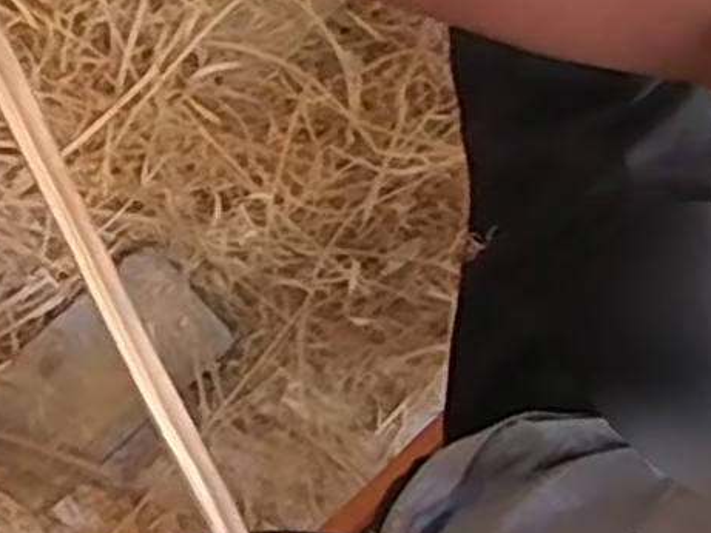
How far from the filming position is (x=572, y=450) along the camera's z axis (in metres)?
0.563

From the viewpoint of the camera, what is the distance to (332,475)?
2.934 ft

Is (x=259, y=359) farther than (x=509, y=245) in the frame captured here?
Yes

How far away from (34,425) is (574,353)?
461mm

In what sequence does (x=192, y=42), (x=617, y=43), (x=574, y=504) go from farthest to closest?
(x=192, y=42) > (x=574, y=504) > (x=617, y=43)

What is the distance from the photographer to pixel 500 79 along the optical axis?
567 mm

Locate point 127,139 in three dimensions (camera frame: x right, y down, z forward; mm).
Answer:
(-180, -101, 864)

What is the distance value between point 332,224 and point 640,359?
1.250ft

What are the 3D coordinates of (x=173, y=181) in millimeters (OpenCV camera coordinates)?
(-146, -69, 876)

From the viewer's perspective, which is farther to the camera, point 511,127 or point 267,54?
point 267,54

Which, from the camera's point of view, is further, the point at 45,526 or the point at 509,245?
the point at 45,526

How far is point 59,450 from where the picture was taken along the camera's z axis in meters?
0.843

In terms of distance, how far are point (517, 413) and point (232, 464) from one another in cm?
35.8

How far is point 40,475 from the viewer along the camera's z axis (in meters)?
0.850

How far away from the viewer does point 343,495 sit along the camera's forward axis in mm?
892

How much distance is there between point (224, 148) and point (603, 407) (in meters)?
0.421

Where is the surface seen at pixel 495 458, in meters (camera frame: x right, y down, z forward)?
(0.074, 0.101, 0.578)

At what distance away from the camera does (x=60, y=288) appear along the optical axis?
0.876m

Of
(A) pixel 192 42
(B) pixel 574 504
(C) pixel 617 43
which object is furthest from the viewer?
(A) pixel 192 42

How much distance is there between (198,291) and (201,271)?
0.019 m

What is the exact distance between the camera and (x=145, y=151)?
2.848ft

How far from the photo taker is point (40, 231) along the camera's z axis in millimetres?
866
